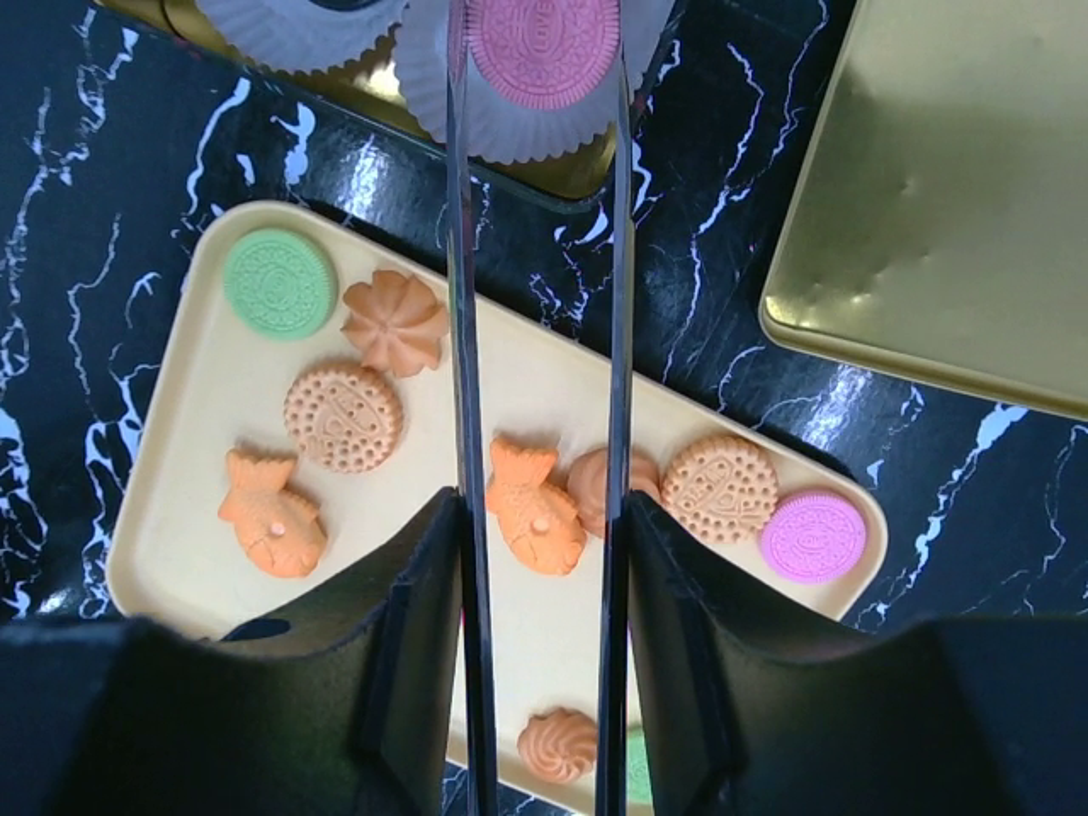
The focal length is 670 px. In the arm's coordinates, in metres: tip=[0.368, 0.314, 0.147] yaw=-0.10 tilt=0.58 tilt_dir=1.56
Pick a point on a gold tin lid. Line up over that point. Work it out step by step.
Gold tin lid: pixel (952, 189)
Where the gripper would land: (566, 370)
Offset right in the picture ≈ 0.143 m
Offset up in the picture ≈ 0.069 m
Picture right, in the arm's axes = (cos(yaw), sin(yaw)) = (cos(-0.10), sin(-0.10)) = (0.995, -0.100)
Picture up, in the arm's axes = (-sin(yaw), cos(yaw)) = (0.100, 0.995)
Move = offset right × picture right + offset up × picture up = 0.143 × (0.995, -0.100) + 0.069 × (0.100, 0.995) = (0.149, 0.054) m
Goal = tip + move = (0.368, 0.314) + (0.149, 0.054) = (0.517, 0.368) m
Length of the move = √(0.149² + 0.054²) = 0.158 m
Lined up before the move (within 0.02 m)? 0.158 ≥ 0.02, so no
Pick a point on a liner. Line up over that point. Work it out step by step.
Liner: pixel (512, 128)
Where the gripper would land: (566, 370)
Offset right in the picture ≈ -0.016 m
Offset up in the picture ≈ 0.088 m
Picture right, in the arm's axes = (cos(yaw), sin(yaw)) = (cos(-0.10), sin(-0.10)) = (0.995, -0.100)
Picture up, in the arm's axes = (-sin(yaw), cos(yaw)) = (0.100, 0.995)
Move = offset right × picture right + offset up × picture up = -0.016 × (0.995, -0.100) + 0.088 × (0.100, 0.995) = (-0.007, 0.089) m
Goal = tip + move = (0.368, 0.314) + (-0.007, 0.089) = (0.361, 0.403) m
Length of the move = √((-0.007)² + 0.089²) = 0.089 m
Lined up before the move (within 0.02 m)? 0.089 ≥ 0.02, so no
